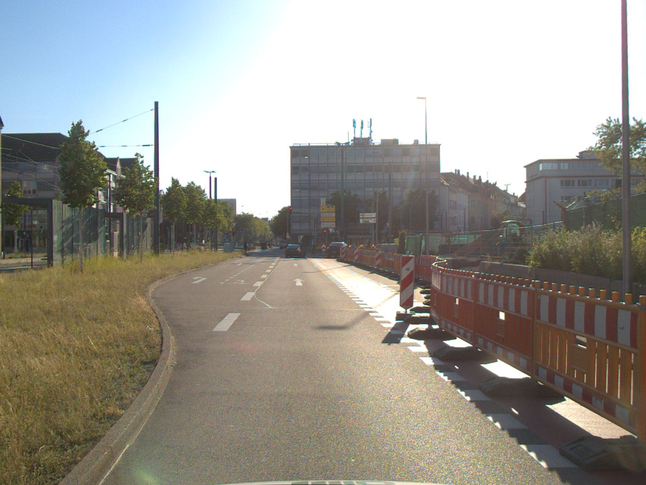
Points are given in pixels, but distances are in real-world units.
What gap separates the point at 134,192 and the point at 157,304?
20142 mm

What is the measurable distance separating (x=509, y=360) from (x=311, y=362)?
248 cm

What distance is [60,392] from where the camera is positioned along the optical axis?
603cm

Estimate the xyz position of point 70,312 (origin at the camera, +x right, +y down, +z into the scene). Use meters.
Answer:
(-4.90, 1.29, 12.53)

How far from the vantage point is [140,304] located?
1391cm

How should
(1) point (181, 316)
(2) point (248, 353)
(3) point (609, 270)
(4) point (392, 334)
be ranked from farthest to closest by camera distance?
(3) point (609, 270) → (1) point (181, 316) → (4) point (392, 334) → (2) point (248, 353)

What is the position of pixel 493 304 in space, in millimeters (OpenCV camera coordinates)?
(2175, 760, 8384)

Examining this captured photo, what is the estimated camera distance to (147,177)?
34552mm

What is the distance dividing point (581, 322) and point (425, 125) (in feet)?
118

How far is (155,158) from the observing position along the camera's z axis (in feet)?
134

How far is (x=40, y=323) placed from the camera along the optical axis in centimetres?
1094

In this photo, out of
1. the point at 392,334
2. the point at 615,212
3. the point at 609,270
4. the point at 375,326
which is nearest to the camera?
the point at 392,334

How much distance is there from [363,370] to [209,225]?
5777cm

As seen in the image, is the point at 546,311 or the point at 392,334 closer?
the point at 546,311

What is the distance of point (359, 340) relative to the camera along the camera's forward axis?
1067 centimetres

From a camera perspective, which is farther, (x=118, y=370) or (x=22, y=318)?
(x=22, y=318)

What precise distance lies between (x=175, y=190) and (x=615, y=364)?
137 ft

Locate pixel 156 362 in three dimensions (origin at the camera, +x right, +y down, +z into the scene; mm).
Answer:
(-1998, 1371, 7794)

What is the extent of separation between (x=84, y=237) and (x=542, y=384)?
26.1 m

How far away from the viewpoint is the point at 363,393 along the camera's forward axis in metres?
6.70

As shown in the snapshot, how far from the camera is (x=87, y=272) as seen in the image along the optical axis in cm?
2517

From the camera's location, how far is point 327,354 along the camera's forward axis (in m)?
9.28

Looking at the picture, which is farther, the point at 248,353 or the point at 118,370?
the point at 248,353
